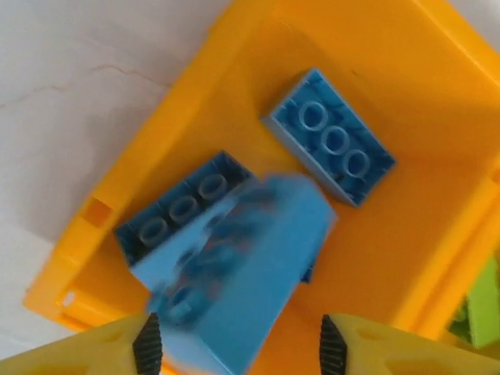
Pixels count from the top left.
> How far must the end effector move forward until its tips are level with the blurred light blue brick at (232, 276) in mm?
25mm.
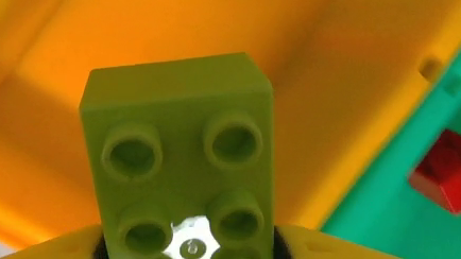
> How far must the end effector move forward until its tips are level with the red brick at (457, 171) in mm?
88mm.
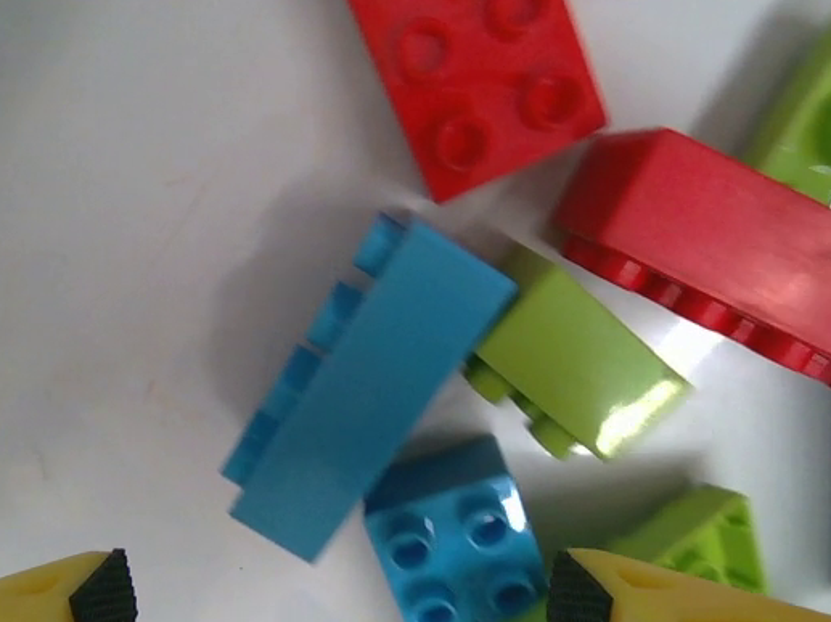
> How far must the end effector move forward until its tips are level with the flat light blue brick in mm?
28mm.
